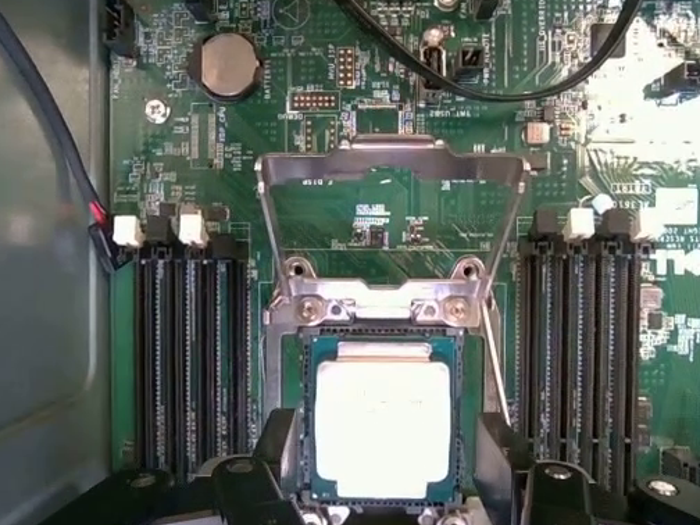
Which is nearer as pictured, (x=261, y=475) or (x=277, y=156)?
(x=261, y=475)

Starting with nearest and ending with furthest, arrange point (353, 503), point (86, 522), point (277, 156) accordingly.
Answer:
1. point (86, 522)
2. point (277, 156)
3. point (353, 503)

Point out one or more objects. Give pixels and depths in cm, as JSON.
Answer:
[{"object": "green motherboard", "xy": [247, 143], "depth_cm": 18.1}, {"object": "cpu", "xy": [382, 427], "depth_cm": 17.1}, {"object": "metal load plate", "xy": [386, 163], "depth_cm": 12.1}]

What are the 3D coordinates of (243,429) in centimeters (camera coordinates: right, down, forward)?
(-3.5, 5.6, 18.0)

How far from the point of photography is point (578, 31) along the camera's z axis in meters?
0.178

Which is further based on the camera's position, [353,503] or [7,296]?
[353,503]

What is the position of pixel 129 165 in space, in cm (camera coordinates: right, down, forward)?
(-7.4, -3.2, 18.3)

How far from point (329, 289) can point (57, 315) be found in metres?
0.081

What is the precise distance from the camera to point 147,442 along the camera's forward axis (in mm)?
180

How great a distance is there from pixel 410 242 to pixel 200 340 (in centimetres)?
7.6

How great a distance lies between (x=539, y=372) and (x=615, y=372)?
2.4cm

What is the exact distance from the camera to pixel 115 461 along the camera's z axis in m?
0.182

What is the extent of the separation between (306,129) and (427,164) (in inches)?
2.77

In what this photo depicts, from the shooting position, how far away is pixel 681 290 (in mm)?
177

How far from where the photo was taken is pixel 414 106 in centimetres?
18.0

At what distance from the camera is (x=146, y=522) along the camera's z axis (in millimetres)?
89

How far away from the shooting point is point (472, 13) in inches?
7.04

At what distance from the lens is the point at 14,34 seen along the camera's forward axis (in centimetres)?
13.2
